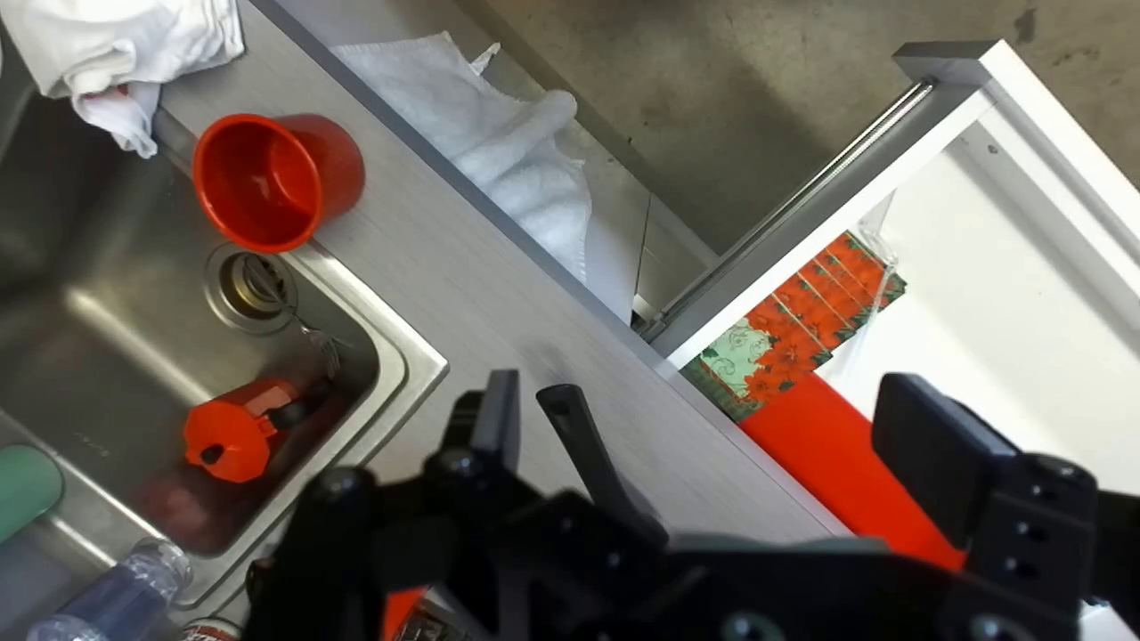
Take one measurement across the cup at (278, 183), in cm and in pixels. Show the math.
True size ≈ 8.7 cm
Edges: (278, 117), (278, 251)
Size in pixels = 251 - 117 = 134 px
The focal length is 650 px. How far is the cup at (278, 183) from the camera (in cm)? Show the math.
Depth = focal length * true size / size in pixels = 650 * 8.7 / 134 = 42.2 cm
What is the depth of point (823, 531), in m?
0.544
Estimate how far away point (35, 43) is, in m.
0.437
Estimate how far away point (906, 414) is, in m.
0.148
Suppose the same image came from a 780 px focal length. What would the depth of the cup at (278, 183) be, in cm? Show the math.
Depth = focal length * true size / size in pixels = 780 * 8.7 / 134 = 50.6 cm
